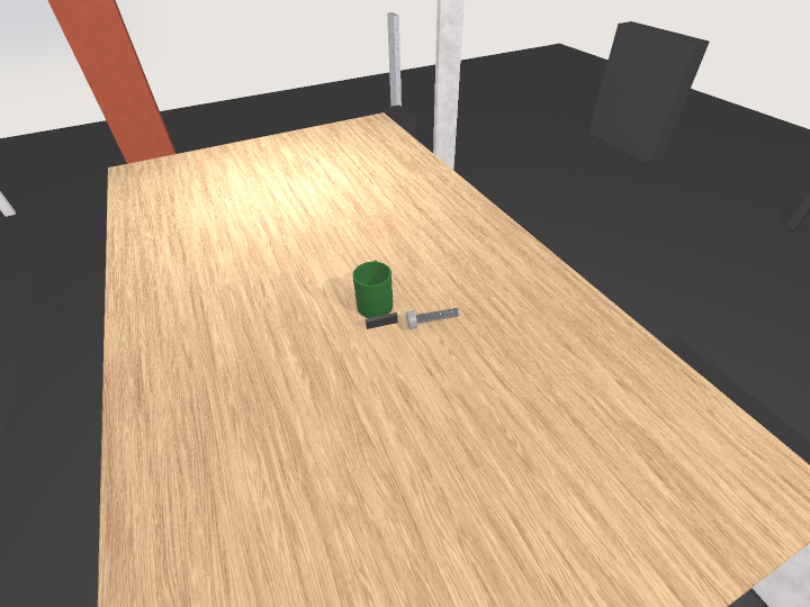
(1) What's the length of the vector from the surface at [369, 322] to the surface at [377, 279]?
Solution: 10.8 centimetres
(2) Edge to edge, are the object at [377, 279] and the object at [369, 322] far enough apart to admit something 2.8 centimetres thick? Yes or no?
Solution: No
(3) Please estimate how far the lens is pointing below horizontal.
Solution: 44 degrees
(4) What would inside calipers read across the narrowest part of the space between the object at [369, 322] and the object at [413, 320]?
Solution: 1.7 centimetres
